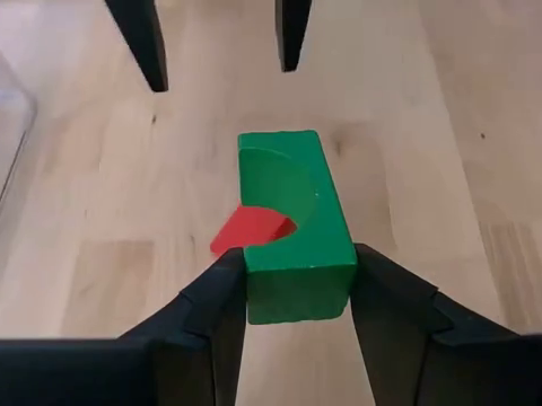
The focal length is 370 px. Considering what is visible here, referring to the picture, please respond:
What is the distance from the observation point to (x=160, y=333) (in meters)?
0.060

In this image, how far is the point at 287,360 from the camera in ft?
0.605

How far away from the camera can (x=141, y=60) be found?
111 mm

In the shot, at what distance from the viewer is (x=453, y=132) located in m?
0.237

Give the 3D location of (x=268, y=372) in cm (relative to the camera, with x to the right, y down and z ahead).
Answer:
(-0.2, 8.5, 18.3)

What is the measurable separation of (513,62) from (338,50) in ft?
0.394

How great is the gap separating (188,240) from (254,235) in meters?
0.045

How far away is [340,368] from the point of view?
0.181 meters

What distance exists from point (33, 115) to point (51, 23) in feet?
0.353

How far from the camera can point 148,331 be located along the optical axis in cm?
6.0

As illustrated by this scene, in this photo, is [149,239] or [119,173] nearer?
[149,239]

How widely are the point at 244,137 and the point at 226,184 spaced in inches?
4.02

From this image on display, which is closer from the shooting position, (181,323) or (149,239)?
(181,323)

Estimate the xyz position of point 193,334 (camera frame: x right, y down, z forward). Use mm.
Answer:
(-13, 22, 59)

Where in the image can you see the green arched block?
[291, 220]

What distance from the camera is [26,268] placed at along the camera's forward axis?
8.56 inches

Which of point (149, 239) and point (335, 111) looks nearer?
point (149, 239)

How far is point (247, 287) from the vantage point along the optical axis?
0.097 metres
